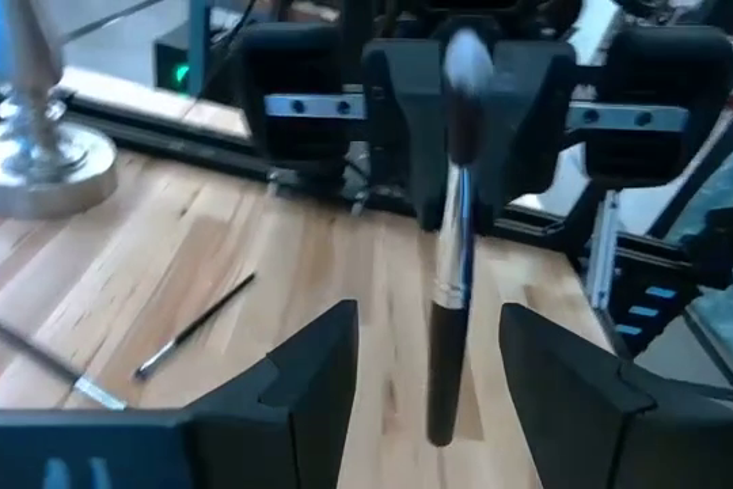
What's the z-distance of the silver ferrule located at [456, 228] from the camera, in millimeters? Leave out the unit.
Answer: 123
